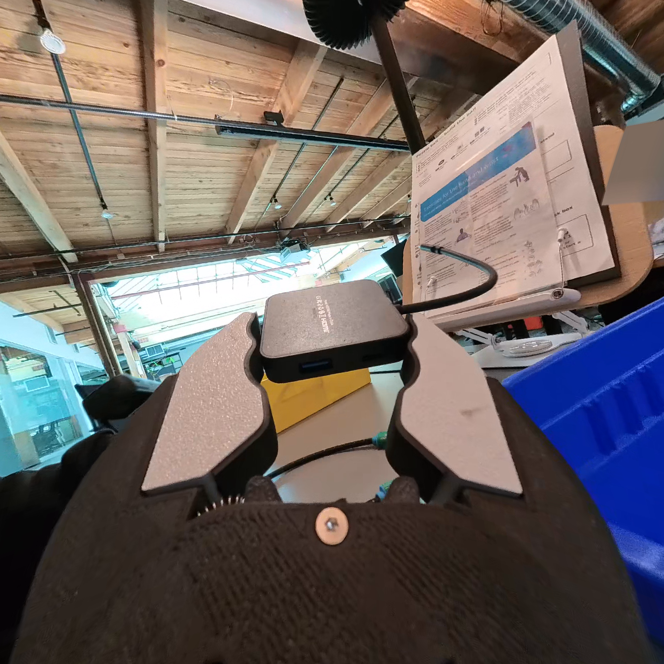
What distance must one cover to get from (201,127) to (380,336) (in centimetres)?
397.0

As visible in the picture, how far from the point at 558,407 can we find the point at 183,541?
0.16m

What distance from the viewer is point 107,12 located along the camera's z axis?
1.92 m

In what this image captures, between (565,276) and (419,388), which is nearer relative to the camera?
(419,388)

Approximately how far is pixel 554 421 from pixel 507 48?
415.3cm

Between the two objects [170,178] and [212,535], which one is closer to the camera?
[212,535]

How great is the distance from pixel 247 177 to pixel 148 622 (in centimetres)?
482.9

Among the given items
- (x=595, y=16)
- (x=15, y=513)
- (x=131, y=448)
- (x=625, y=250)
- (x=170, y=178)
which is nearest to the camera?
(x=131, y=448)

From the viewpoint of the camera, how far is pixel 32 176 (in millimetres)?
2941

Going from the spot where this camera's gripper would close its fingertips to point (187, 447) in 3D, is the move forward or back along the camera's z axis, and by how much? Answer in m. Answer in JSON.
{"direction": "back", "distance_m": 0.077}

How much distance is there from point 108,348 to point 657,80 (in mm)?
9018

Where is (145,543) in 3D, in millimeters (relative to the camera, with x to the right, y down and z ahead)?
(-34, 39, 51)

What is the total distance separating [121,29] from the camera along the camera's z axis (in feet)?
6.66

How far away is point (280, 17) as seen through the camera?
1.38 metres

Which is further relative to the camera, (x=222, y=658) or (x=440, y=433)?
(x=440, y=433)

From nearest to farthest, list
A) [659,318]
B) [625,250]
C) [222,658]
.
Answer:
1. [222,658]
2. [659,318]
3. [625,250]

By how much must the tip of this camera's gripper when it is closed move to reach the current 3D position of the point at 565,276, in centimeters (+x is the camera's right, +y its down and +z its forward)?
(28.4, -6.0, 19.5)

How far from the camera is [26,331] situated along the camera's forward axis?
4630 mm

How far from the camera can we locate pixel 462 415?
0.248 feet

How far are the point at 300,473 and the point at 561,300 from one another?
374 millimetres

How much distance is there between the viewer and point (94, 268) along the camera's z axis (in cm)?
432.0

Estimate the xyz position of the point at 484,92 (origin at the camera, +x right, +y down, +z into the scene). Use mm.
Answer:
(1588, -2500, 2904)

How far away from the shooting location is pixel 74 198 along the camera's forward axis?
134.28 inches

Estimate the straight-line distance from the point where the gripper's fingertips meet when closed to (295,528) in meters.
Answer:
0.10

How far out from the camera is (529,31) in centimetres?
265.8

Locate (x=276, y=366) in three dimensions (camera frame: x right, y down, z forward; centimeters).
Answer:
(-2.1, 1.3, 10.7)

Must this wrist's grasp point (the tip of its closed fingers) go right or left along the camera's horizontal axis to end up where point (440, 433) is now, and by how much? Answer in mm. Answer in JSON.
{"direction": "right", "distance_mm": 27}
